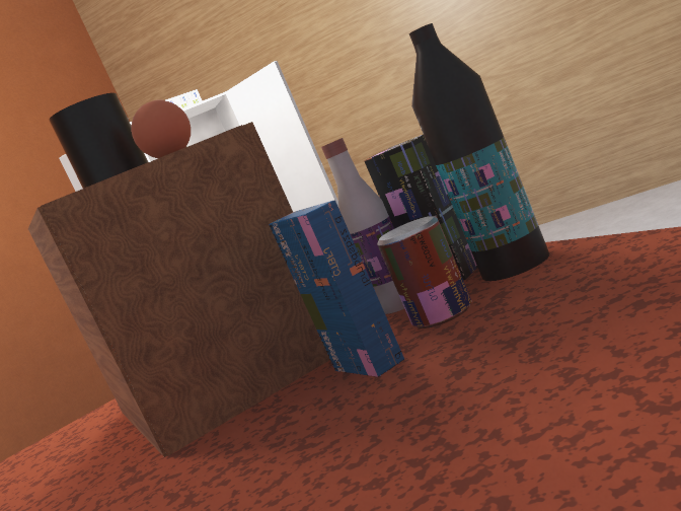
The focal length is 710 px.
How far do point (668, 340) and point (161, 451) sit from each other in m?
0.511

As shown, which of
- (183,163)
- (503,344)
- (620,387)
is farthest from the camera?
(183,163)

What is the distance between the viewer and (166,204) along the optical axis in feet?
2.509

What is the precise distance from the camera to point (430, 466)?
19.48 inches

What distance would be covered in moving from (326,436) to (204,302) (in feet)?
0.760

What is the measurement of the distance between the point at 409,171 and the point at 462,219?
0.325 ft

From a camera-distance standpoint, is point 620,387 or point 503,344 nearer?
point 620,387

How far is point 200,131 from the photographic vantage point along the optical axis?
2873 millimetres

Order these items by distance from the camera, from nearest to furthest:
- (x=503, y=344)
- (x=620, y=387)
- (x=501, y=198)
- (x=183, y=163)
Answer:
(x=620, y=387), (x=503, y=344), (x=183, y=163), (x=501, y=198)

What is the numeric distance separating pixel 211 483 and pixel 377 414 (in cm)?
16.1

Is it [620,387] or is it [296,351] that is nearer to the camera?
[620,387]

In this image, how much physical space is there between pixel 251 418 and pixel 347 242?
8.56 inches

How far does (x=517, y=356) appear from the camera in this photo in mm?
614

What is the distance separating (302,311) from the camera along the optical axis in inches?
32.54

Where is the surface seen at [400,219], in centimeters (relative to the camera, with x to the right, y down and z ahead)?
(8.0, -4.8, 94.4)

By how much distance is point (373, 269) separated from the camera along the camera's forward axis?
912 millimetres

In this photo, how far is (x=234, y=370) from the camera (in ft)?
2.590

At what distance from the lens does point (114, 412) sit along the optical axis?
1.049 m

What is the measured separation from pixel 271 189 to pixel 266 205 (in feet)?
0.065

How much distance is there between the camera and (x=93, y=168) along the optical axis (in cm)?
83.0

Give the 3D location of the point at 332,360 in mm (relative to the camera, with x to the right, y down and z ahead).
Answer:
(-8, 115, 782)

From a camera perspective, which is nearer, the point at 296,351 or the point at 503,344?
the point at 503,344

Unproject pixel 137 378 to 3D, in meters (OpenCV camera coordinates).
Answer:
(-0.212, 0.128, 0.745)
